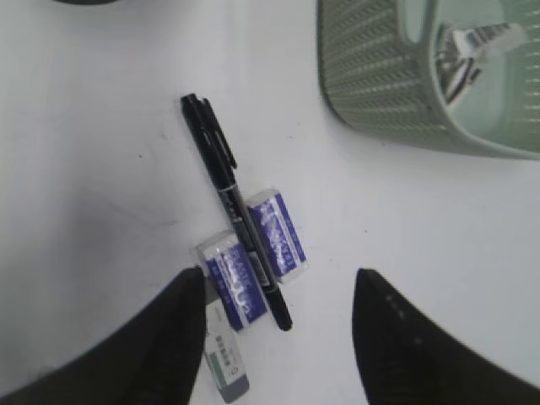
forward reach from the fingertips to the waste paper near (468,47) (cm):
19.4
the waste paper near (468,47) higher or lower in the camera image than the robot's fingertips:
higher
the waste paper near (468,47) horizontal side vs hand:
right
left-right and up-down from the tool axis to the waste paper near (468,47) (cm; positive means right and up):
12.8, 6.2
